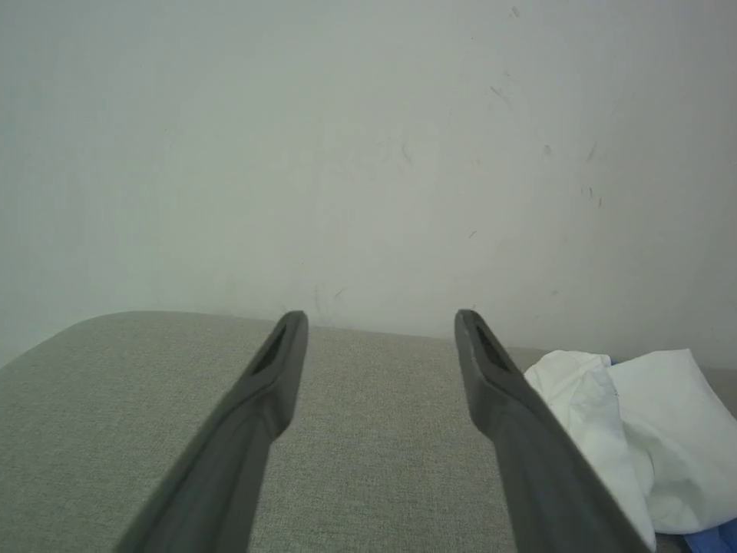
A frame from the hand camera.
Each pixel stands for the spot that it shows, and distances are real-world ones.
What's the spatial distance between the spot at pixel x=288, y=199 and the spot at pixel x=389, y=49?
About 25.1 centimetres, straight-line.

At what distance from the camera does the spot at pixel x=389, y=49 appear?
Around 48.4 centimetres.

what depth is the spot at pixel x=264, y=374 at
Somewhere near 8.4 centimetres.

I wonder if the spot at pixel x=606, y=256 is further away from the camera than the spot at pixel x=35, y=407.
yes

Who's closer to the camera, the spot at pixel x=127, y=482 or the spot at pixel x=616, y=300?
The spot at pixel x=127, y=482 is closer.

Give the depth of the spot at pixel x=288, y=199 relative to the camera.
57.2 centimetres or so.

